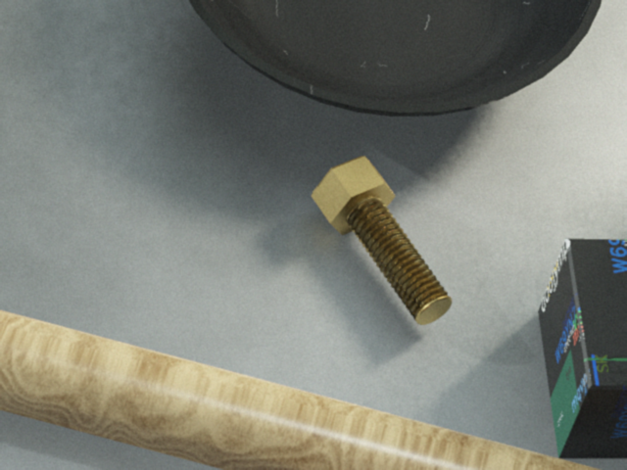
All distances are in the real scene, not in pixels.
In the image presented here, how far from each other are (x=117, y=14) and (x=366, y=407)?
0.16m

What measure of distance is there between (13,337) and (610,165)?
0.19m

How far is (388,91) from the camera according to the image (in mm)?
670

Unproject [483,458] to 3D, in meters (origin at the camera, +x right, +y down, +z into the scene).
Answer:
(0.043, 0.057, 0.580)

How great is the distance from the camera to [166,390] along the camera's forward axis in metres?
0.58

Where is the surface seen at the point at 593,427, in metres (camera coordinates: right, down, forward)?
(0.073, 0.050, 0.599)

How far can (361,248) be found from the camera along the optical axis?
64.4 centimetres

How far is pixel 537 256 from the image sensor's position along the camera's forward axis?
0.65 meters

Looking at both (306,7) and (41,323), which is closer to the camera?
(41,323)

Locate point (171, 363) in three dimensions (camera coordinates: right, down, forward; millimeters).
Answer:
(-36, 33, 586)

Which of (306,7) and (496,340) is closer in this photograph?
(496,340)

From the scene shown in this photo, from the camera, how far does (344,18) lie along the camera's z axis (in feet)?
2.25

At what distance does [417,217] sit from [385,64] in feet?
0.17

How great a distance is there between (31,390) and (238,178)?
103 mm

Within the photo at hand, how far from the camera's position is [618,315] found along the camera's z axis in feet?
1.95

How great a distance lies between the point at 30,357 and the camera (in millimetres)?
581

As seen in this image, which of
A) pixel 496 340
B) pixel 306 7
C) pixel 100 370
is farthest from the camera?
pixel 306 7

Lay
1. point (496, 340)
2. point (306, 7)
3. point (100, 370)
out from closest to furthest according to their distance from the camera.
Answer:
1. point (100, 370)
2. point (496, 340)
3. point (306, 7)

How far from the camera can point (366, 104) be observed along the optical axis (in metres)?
0.64

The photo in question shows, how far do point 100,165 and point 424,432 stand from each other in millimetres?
130

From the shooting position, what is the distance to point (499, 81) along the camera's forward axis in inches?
26.16

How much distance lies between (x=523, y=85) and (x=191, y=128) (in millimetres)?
96
